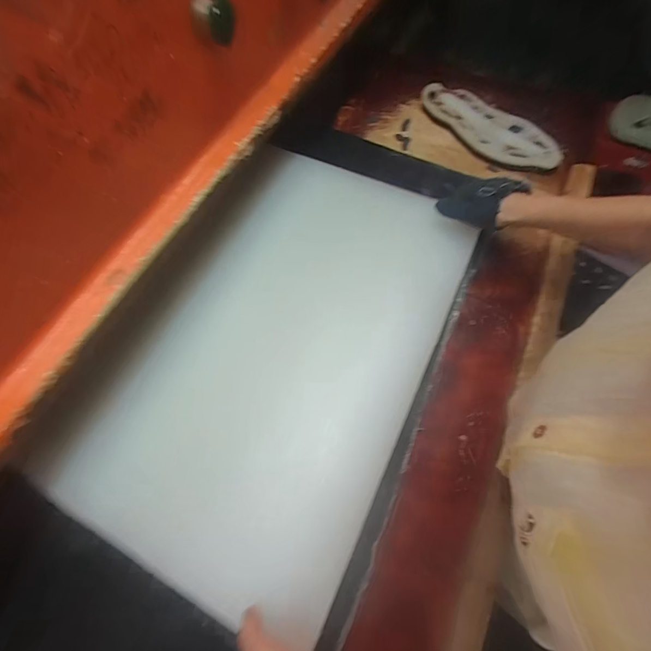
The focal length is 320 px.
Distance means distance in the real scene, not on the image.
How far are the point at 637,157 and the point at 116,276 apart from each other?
148.7cm

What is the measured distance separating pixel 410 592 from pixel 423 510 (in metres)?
0.08

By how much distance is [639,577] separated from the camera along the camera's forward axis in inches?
5.95

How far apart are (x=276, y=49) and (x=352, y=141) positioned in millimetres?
235

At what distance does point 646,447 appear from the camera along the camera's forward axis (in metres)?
0.17

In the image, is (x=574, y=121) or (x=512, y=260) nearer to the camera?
(x=512, y=260)

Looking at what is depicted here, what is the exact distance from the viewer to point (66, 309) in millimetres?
296

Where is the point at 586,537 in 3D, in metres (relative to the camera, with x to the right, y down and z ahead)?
(0.141, 0.114, 0.175)

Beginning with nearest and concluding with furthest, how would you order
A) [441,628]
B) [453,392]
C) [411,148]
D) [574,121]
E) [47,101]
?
[47,101]
[441,628]
[453,392]
[411,148]
[574,121]

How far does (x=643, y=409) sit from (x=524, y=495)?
0.10 m

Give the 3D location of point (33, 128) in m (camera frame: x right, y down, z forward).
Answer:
(-0.209, -0.141, 0.233)

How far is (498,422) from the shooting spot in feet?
1.39

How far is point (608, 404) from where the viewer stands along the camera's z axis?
20.0 cm

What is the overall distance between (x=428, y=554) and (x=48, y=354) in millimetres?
446

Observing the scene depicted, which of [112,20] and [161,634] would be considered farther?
[161,634]

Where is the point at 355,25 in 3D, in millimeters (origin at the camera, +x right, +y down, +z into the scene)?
(48, -480, 520)

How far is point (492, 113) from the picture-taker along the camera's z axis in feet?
2.02

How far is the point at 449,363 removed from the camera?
45.5 centimetres

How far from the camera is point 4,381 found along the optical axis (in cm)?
27.1

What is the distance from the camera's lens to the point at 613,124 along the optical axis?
1.04m

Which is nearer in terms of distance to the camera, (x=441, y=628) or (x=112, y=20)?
(x=112, y=20)

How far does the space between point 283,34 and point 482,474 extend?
0.78m

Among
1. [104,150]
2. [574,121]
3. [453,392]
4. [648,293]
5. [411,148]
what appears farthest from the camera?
[574,121]
